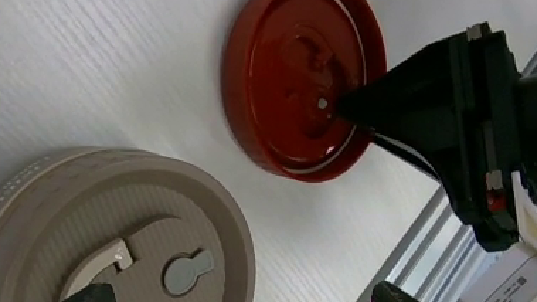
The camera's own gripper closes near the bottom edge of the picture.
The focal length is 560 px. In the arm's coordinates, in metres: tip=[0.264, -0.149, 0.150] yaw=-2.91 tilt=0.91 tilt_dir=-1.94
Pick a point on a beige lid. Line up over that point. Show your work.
Beige lid: pixel (138, 221)
Where the gripper would land: (125, 251)
Gap right in the image ≈ 0.007 m
Gap up in the image ≈ 0.010 m
Image right, in the arm's axes = (cos(yaw), sin(yaw)) = (cos(-2.91), sin(-2.91)) = (-0.973, -0.230)
Image up, in the arm's axes = (-sin(yaw), cos(yaw)) = (0.230, -0.973)
Move = gap right × image right + gap up × image up = 0.007 × (-0.973, -0.230) + 0.010 × (0.230, -0.973) = (-0.005, -0.011) m
Target = tip + move = (0.264, -0.149) + (-0.005, -0.011) = (0.259, -0.160) m
Distance to move = √((-0.005)² + (-0.011)²) = 0.012 m
Lined up before moving (within 0.02 m)? 0.012 < 0.02, so yes
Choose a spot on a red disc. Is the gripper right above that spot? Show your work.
Red disc: pixel (305, 41)
Where the gripper would land: (125, 251)
Gap right in the image ≈ 0.139 m
Gap up in the image ≈ 0.096 m
Image right, in the arm's axes = (cos(yaw), sin(yaw)) = (cos(-2.91), sin(-2.91)) = (-0.973, -0.230)
Image up, in the arm's axes = (-sin(yaw), cos(yaw)) = (0.230, -0.973)
Move = gap right × image right + gap up × image up = 0.139 × (-0.973, -0.230) + 0.096 × (0.230, -0.973) = (-0.113, -0.125) m
Target = tip + move = (0.264, -0.149) + (-0.113, -0.125) = (0.151, -0.274) m
Distance to move = √((-0.113)² + (-0.125)²) = 0.169 m
Lined up (within 0.02 m)? 0.169 ≥ 0.02, so no
